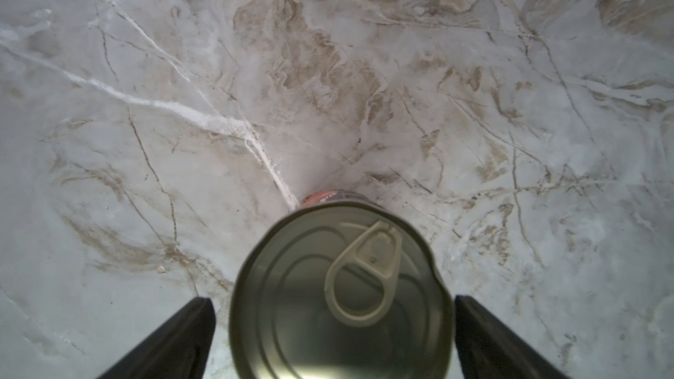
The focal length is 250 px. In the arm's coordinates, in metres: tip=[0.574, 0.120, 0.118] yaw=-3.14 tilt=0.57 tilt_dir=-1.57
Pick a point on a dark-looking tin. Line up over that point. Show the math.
Dark-looking tin: at (340, 314)
Going straight down, the gripper lands at: (335, 309)
Gap right in the image ~ 0.002 m
Gap up in the image ~ 0.003 m
Image right, in the arm's axes = (cos(yaw), sin(yaw)) = (cos(-3.14), sin(-3.14)) = (-1.000, -0.002)
Image up, in the arm's axes = (-sin(yaw), cos(yaw)) = (0.002, -1.000)
Move = gap right * image right + gap up * image up = 0.002 * (-1.000, -0.002) + 0.003 * (0.002, -1.000) = (-0.002, -0.003) m
Goal = tip + move = (0.574, 0.120) + (-0.002, -0.003) = (0.572, 0.117) m
Distance to move = sqrt((-0.002)**2 + (-0.003)**2) = 0.004 m
Lined up to begin with (within 0.02 m)? 0.004 < 0.02, so yes
